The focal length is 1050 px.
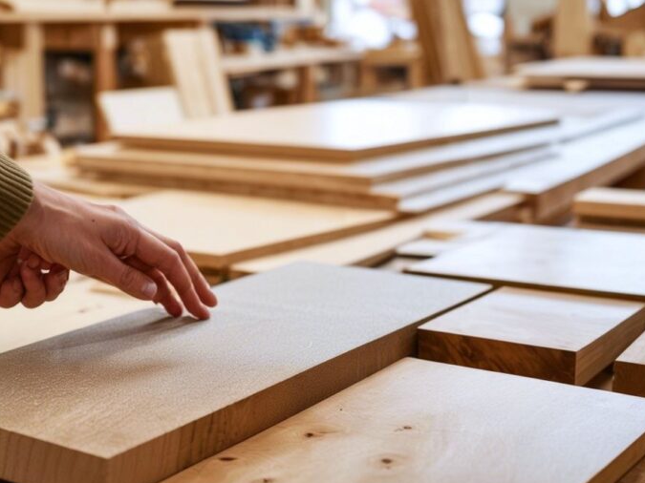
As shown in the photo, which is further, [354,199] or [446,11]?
[446,11]

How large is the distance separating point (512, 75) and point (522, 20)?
13.1ft

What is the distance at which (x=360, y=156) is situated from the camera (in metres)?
2.44

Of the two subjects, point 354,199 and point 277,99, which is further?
point 277,99

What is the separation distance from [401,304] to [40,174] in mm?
1597

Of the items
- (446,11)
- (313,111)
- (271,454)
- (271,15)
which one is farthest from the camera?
(271,15)

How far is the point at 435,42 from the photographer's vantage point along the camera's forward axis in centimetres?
566

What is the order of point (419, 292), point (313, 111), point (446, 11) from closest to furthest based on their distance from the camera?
point (419, 292)
point (313, 111)
point (446, 11)

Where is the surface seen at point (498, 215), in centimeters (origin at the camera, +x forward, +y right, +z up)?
(244, 40, 6)

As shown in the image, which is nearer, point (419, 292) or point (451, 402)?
point (451, 402)

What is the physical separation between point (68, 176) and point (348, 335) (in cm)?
166

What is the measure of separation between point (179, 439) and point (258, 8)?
6.67 metres

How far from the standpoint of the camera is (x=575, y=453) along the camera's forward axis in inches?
43.2

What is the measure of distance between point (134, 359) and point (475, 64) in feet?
16.5

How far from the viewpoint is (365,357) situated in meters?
1.35

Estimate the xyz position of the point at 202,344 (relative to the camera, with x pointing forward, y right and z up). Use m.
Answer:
(1.33, -0.15, -0.13)

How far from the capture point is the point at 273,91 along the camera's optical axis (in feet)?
25.8

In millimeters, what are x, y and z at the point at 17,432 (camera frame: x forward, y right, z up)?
(1021, -298, -188)

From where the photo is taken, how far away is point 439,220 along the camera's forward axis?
7.52ft

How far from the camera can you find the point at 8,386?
1.15 m

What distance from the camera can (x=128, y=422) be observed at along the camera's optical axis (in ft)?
3.46

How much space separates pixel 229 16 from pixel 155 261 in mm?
5688

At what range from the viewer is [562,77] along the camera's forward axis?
4881 millimetres
